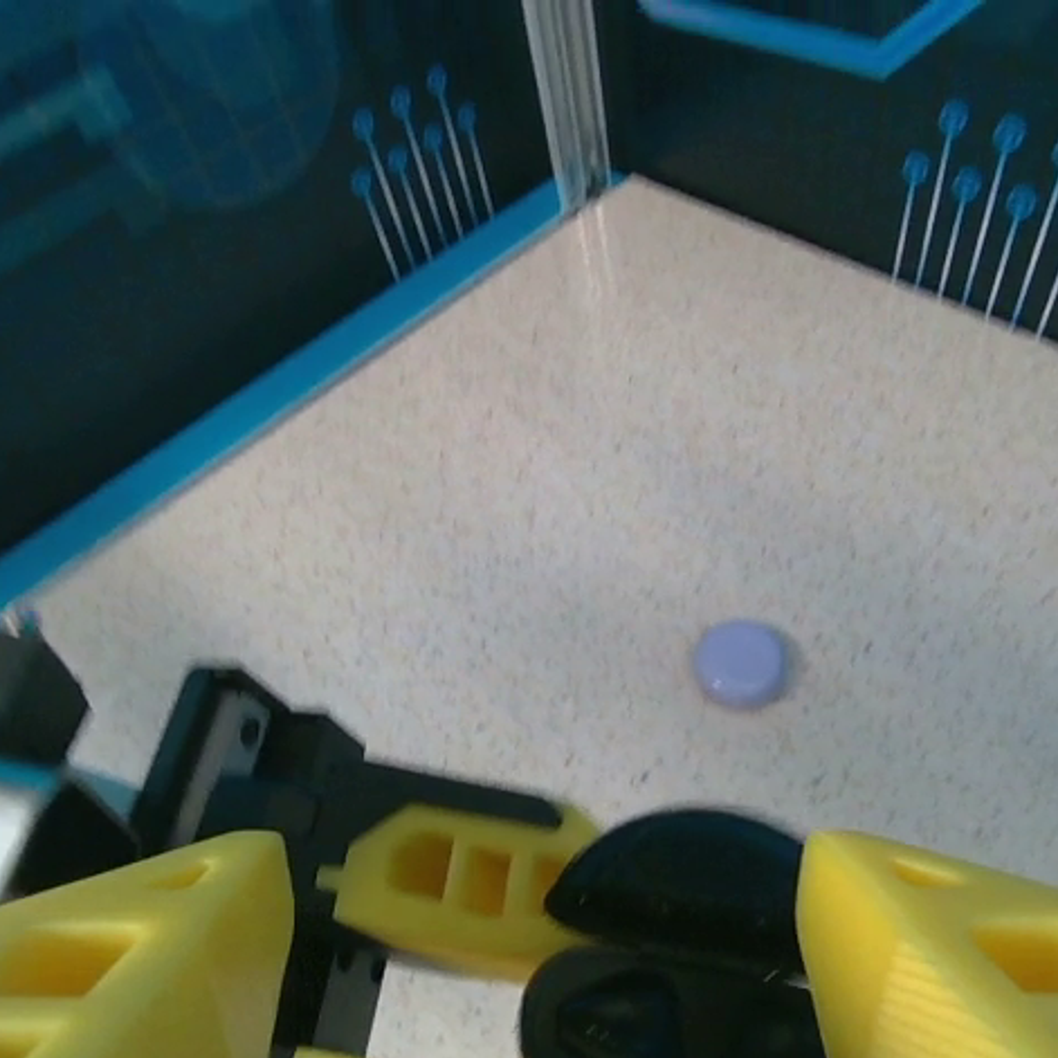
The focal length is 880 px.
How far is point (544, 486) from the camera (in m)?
0.588
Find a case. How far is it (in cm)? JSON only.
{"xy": [675, 881], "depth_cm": 13.5}
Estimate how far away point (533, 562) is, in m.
0.552
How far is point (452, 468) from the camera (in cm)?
61.4
